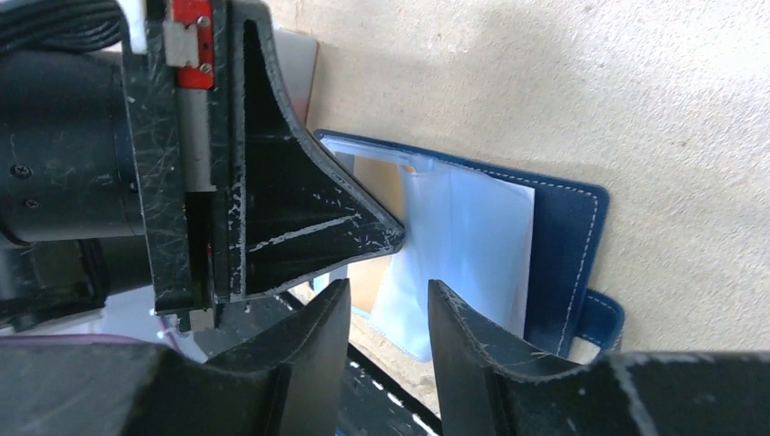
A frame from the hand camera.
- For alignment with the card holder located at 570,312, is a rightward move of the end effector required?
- Yes.
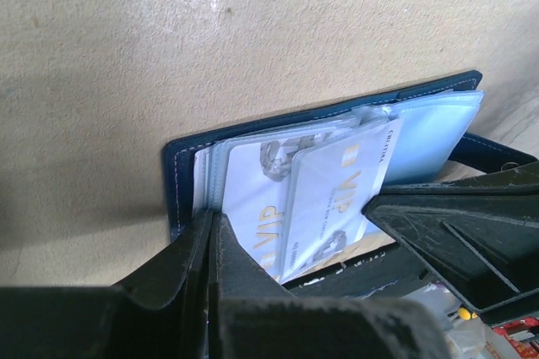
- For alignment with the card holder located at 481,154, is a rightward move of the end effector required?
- Yes.
